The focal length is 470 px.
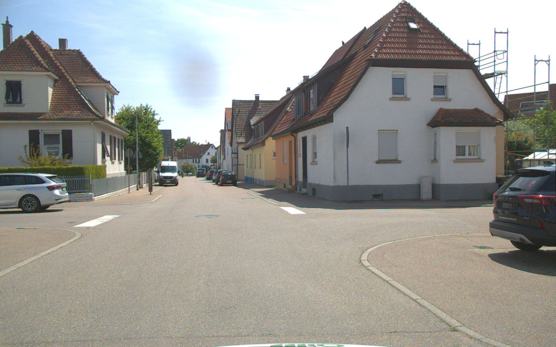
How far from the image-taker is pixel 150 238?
10.4 m

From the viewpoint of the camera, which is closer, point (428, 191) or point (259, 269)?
point (259, 269)

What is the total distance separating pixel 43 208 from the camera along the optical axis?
17.4 m

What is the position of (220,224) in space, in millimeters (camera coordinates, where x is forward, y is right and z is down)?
(13077, -1747, 1433)

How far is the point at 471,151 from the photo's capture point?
22.2 metres

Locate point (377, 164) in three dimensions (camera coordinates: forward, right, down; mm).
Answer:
(21783, 4427, -269)

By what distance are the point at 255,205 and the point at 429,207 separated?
7.13 meters

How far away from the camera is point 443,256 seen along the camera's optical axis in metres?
8.50

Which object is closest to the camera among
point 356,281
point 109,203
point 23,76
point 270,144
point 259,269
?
point 356,281

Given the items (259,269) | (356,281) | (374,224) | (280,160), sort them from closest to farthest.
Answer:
1. (356,281)
2. (259,269)
3. (374,224)
4. (280,160)

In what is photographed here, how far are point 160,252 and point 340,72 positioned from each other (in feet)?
64.2

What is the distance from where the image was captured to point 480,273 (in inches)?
278

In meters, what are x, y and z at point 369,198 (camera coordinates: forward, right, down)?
(21.67, 4.05, 1.22)

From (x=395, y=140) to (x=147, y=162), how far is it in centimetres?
3233

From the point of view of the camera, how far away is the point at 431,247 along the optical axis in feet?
31.4

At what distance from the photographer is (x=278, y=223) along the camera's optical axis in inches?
527

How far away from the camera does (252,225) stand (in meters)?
12.8

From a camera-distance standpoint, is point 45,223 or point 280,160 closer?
point 45,223

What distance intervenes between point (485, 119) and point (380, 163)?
17.5 feet

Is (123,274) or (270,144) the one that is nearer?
(123,274)

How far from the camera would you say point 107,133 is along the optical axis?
1252 inches

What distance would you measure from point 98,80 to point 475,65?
77.8ft

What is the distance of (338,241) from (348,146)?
11.2m
